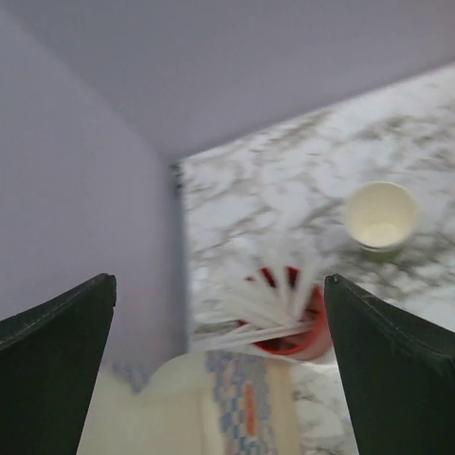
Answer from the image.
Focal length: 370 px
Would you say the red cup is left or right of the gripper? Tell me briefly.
Right, judging by the image.

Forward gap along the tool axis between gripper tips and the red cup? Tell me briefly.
10.1 cm more.

